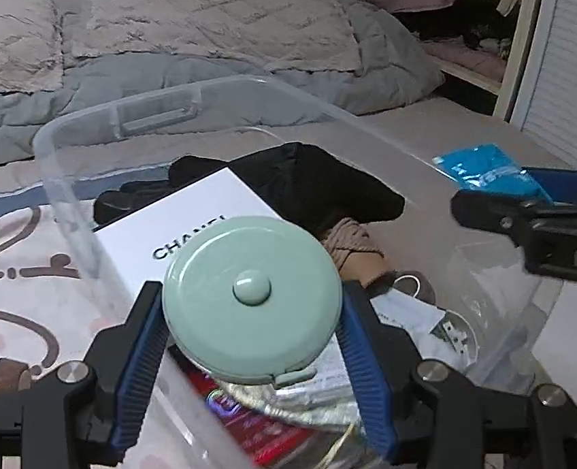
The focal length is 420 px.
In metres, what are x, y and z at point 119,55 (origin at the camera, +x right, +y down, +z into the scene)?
(-0.328, -0.346, 0.714)

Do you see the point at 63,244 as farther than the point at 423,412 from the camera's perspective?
Yes

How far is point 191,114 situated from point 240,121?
56 millimetres

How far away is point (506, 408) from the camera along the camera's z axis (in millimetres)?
73

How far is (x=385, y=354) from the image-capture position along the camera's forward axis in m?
0.088

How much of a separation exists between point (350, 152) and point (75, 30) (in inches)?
27.52

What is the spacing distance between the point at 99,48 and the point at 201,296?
78.2 cm

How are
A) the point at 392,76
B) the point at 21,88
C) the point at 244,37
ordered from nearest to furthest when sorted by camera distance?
the point at 21,88, the point at 244,37, the point at 392,76

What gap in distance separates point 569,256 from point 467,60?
1.187m

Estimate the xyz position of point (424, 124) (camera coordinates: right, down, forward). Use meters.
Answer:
(0.334, -0.258, 0.950)

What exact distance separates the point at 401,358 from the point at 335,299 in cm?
2.9

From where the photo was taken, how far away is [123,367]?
81 millimetres

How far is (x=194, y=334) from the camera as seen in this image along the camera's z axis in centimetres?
10.2

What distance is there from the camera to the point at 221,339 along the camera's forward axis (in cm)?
10.2

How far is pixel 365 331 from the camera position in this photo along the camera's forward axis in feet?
0.316

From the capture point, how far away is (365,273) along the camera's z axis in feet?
1.024

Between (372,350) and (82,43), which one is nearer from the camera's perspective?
(372,350)

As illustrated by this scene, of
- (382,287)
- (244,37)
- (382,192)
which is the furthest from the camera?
(244,37)

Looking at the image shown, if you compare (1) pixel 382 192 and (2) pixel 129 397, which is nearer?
(2) pixel 129 397

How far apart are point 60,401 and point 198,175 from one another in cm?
30.1

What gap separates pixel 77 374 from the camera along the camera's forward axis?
7.5 centimetres

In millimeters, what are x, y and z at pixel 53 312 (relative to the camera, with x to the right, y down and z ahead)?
(-243, 89, 386)

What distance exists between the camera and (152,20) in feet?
2.471
